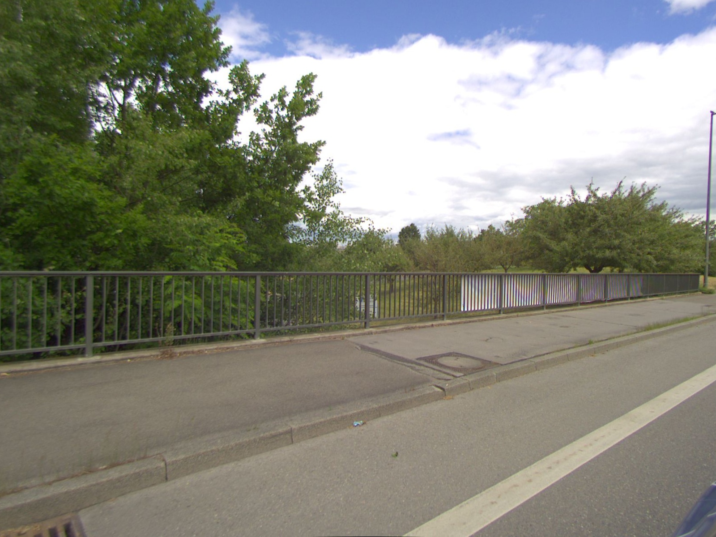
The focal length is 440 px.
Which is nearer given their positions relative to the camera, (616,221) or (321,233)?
(321,233)

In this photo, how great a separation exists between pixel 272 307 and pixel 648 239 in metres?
22.3

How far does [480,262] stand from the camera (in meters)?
40.4

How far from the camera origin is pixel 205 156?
8.78 m

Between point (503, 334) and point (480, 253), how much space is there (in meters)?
32.1

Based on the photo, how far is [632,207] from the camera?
23112 millimetres

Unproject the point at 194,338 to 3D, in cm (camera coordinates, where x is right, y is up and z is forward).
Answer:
(-275, -115, 759)

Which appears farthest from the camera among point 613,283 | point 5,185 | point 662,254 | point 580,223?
point 580,223

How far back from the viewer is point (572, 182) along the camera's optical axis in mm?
25661

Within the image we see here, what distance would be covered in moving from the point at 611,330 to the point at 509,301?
251 centimetres

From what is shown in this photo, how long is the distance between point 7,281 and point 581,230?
26.8 meters

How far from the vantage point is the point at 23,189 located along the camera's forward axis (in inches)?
217

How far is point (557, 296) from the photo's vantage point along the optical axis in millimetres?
12875

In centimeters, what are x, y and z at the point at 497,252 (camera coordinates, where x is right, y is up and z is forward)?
(1417, 162, 4476)

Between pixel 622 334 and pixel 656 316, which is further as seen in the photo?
pixel 656 316

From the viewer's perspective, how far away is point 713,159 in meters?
24.8

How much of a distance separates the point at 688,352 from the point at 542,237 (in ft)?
75.0

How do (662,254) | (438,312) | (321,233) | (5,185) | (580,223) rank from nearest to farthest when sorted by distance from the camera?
(5,185) → (438,312) → (321,233) → (662,254) → (580,223)

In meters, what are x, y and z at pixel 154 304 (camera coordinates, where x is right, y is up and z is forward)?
(-3.15, -0.53, 6.98)

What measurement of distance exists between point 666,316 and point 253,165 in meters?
11.4

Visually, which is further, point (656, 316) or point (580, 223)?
point (580, 223)

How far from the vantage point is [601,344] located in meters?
7.67

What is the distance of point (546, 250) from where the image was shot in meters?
26.1
